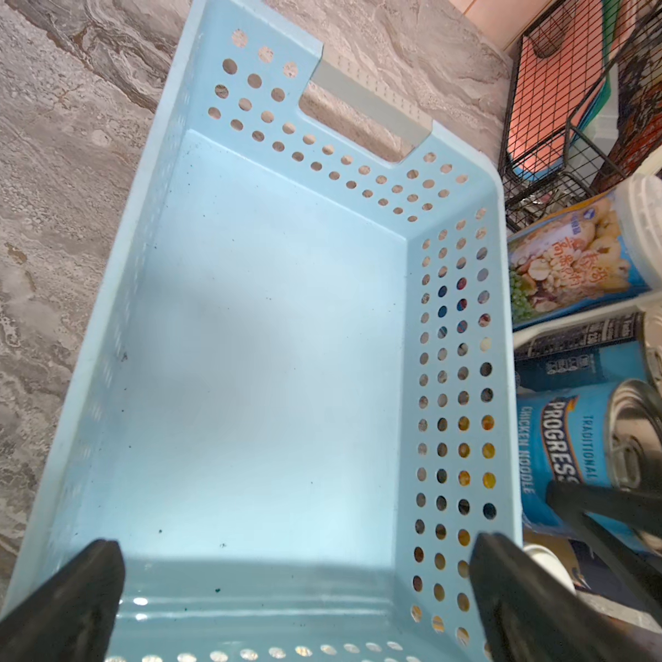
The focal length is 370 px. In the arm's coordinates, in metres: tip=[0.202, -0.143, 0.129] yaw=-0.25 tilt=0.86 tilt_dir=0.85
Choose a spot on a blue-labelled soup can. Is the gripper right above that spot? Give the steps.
Blue-labelled soup can: pixel (579, 453)
Spot straight below the gripper: (197, 496)
Offset right in the image ≈ 0.167 m
Offset up in the image ≈ 0.019 m
Image right, in the arm's axes = (cos(yaw), sin(yaw)) = (cos(-0.25), sin(-0.25)) = (0.969, -0.247)
Image up, in the arm's axes = (-sin(yaw), cos(yaw)) = (0.247, 0.969)
Move = offset right × image right + offset up × image up = 0.167 × (0.969, -0.247) + 0.019 × (0.247, 0.969) = (0.167, -0.023) m
New position = tip + move = (0.202, -0.143) + (0.167, -0.023) = (0.369, -0.166) m
Distance to move = √(0.167² + (-0.023)²) = 0.169 m
Lined up (within 0.02 m)? 0.169 ≥ 0.02, so no
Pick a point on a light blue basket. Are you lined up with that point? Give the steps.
Light blue basket: pixel (265, 343)
Spot straight below the gripper: (197, 496)
Offset right in the image ≈ 0.036 m
Offset up in the image ≈ 0.080 m
Image right, in the arm's axes = (cos(yaw), sin(yaw)) = (cos(-0.25), sin(-0.25)) = (0.969, -0.247)
Image up, in the arm's axes = (-sin(yaw), cos(yaw)) = (0.247, 0.969)
Move = offset right × image right + offset up × image up = 0.036 × (0.969, -0.247) + 0.080 × (0.247, 0.969) = (0.055, 0.069) m
New position = tip + move = (0.202, -0.143) + (0.055, 0.069) = (0.257, -0.074) m
Distance to move = √(0.055² + 0.069²) = 0.088 m
Lined up (within 0.02 m)? 0.088 ≥ 0.02, so no
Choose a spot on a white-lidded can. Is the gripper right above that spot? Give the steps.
White-lidded can: pixel (579, 259)
Spot straight below the gripper: (197, 496)
Offset right in the image ≈ 0.190 m
Offset up in the image ≈ 0.121 m
Image right, in the arm's axes = (cos(yaw), sin(yaw)) = (cos(-0.25), sin(-0.25)) = (0.969, -0.247)
Image up, in the arm's axes = (-sin(yaw), cos(yaw)) = (0.247, 0.969)
Move = offset right × image right + offset up × image up = 0.190 × (0.969, -0.247) + 0.121 × (0.247, 0.969) = (0.214, 0.070) m
New position = tip + move = (0.202, -0.143) + (0.214, 0.070) = (0.416, -0.073) m
Distance to move = √(0.214² + 0.070²) = 0.225 m
Lined up (within 0.02 m)? 0.225 ≥ 0.02, so no
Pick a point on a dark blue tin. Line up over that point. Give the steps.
Dark blue tin: pixel (597, 354)
Spot straight below the gripper: (197, 496)
Offset right in the image ≈ 0.235 m
Offset up in the image ≈ 0.075 m
Image right, in the arm's axes = (cos(yaw), sin(yaw)) = (cos(-0.25), sin(-0.25)) = (0.969, -0.247)
Image up, in the arm's axes = (-sin(yaw), cos(yaw)) = (0.247, 0.969)
Move = offset right × image right + offset up × image up = 0.235 × (0.969, -0.247) + 0.075 × (0.247, 0.969) = (0.246, 0.015) m
New position = tip + move = (0.202, -0.143) + (0.246, 0.015) = (0.448, -0.128) m
Distance to move = √(0.246² + 0.015²) = 0.246 m
Lined up before moving (within 0.02 m)? 0.246 ≥ 0.02, so no
